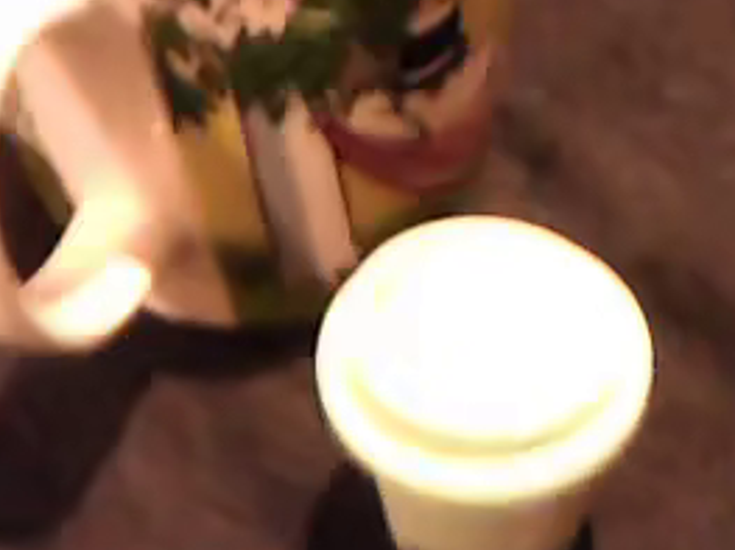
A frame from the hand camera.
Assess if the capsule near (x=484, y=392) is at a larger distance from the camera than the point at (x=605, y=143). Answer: No
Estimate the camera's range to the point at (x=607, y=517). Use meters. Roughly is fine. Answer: Maybe 0.17 meters.
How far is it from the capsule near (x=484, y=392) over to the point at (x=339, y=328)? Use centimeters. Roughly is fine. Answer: Just about 2 centimeters.
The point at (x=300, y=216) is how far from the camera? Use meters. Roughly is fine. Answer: Its depth is about 0.17 meters.
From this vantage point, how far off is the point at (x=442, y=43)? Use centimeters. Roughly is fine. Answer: Close to 16 centimeters.
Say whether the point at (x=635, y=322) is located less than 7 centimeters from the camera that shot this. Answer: No
